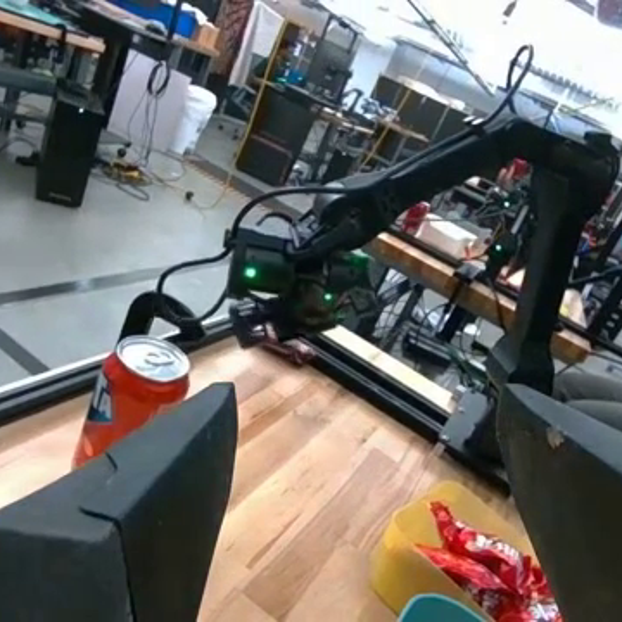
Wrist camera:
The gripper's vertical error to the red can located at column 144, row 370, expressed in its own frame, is 11.8 cm down.
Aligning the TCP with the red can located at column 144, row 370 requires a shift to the left.
